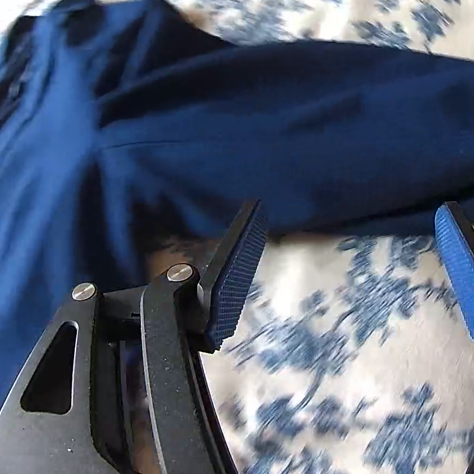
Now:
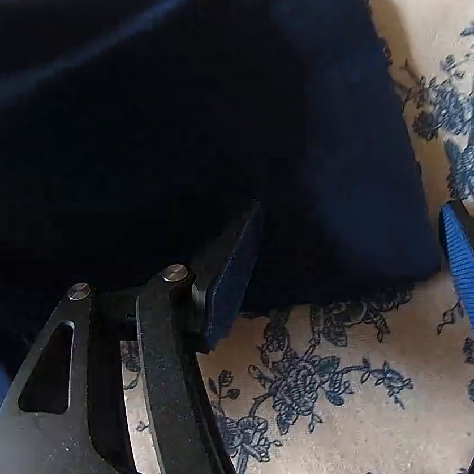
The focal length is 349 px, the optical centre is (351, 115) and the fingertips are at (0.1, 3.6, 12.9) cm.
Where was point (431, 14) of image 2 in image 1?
[473, 57]
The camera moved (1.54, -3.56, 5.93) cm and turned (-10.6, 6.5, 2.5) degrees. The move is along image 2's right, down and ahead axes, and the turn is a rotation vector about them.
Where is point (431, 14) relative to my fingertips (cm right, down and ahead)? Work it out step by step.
In image 1: (473, 57)
Lens distortion: small
Without the rotation = (473, 57) rotated by (10.6, -6.5, -2.5) degrees = (431, -14)
Disparity in y = -14 - 14 = -28 px
Pixels from centre = -14 - 115 = -129 px
Depth = (focal length * move down - pixels from centre * move ahead) / disparity = (349 * (-3.56) - (-129) * 5.93) / (-28) = (-1242.44 - (-764.97)) / (-28) = -477.47 / (-28) = 17.1 cm
Right of the camera: about 4.1 cm
Down from the camera: about -5.2 cm
From the fingertips = (right, down, depth) - fingertips = (4.1, -5.2, 17.1) - (0.1, 3.6, 12.9) = (4.0, -8.8, 4.2) cm
Between the fingers? no
